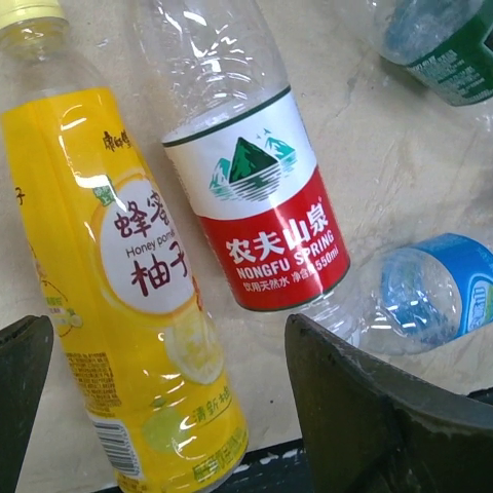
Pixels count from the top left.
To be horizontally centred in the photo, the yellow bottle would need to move right.
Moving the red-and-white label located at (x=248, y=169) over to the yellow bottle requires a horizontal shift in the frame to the left.
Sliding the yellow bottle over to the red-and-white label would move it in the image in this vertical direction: up.
